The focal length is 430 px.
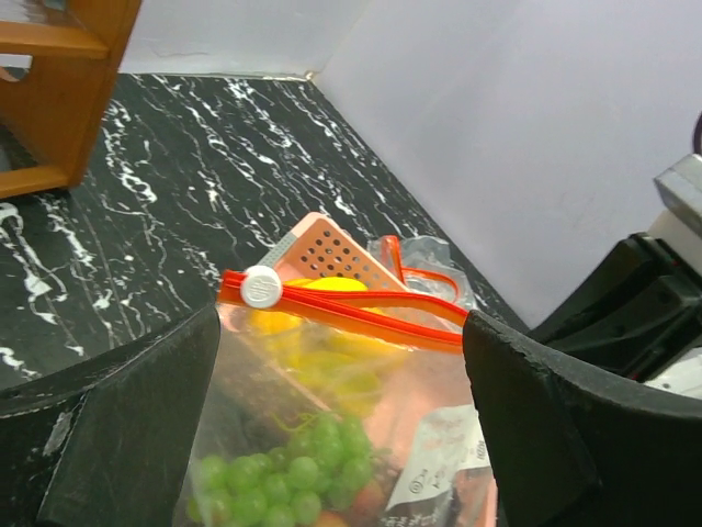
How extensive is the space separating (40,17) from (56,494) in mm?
336

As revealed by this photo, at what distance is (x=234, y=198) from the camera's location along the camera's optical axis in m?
0.539

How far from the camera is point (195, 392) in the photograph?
13.0 centimetres

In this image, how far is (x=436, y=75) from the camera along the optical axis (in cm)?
84.0

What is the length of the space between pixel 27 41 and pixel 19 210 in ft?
0.517

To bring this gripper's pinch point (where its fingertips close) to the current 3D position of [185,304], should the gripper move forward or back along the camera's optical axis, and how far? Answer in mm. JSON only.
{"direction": "forward", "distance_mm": 257}

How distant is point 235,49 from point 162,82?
17.6 cm

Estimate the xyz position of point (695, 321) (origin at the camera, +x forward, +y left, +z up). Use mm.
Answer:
(262, -217, -34)

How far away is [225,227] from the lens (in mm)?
498

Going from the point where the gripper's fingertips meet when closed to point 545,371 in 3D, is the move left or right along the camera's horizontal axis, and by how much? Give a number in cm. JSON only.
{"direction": "right", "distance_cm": 4.5}

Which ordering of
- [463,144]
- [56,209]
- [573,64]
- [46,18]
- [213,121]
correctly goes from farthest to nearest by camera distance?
[463,144], [573,64], [213,121], [56,209], [46,18]

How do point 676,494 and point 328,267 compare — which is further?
point 328,267

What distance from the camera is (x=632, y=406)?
0.216 feet

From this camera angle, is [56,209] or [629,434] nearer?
[629,434]

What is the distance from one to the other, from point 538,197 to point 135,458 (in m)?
0.846

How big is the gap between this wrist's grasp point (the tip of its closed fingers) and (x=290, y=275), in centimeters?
36.8

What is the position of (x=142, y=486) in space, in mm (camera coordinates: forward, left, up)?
(96, 45, -49)

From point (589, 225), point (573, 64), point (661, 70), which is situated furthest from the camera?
point (589, 225)

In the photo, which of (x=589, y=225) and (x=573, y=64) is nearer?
(x=573, y=64)

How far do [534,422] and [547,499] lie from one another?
15mm

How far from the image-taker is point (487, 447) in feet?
0.401

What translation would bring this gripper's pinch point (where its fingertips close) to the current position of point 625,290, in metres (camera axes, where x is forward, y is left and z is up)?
(0.127, -0.185, 0.003)

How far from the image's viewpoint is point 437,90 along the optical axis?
0.847 meters

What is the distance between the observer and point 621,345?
279mm

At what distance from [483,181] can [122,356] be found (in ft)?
2.753

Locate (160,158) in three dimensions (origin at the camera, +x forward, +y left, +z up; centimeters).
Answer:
(50.1, 21.4, 12.6)

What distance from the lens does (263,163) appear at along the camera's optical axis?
0.623 metres
